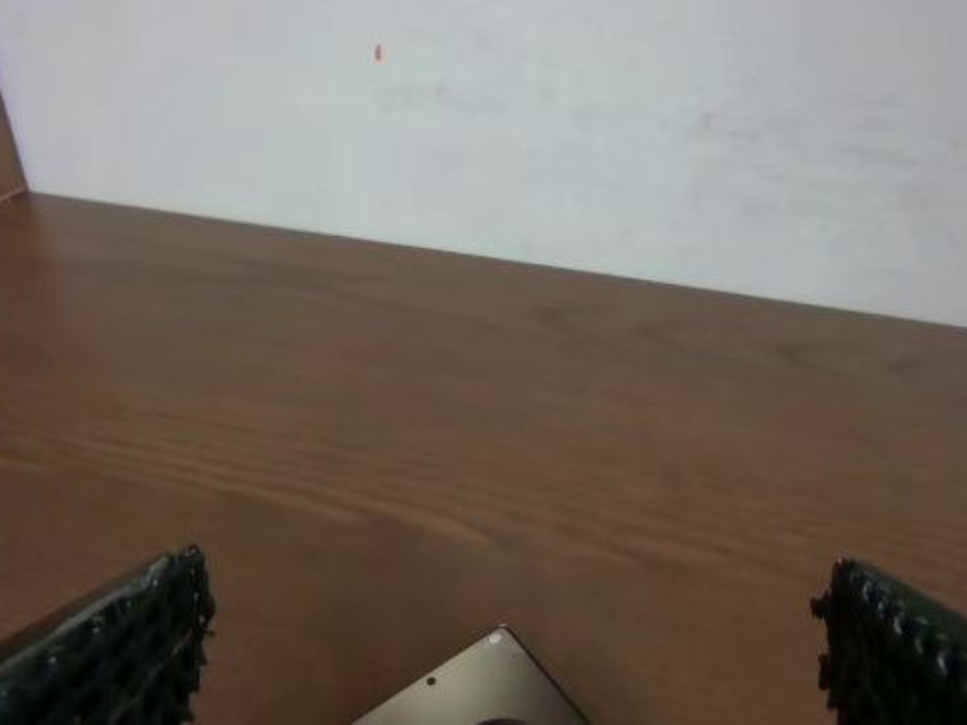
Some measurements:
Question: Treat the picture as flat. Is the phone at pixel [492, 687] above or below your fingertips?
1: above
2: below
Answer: 2

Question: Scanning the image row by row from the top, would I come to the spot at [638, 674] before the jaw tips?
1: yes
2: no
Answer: 2

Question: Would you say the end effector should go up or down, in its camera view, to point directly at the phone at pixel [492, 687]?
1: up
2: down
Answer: 2

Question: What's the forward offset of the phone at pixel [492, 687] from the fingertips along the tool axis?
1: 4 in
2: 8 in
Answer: 1

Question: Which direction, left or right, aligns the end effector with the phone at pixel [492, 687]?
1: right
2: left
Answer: 2

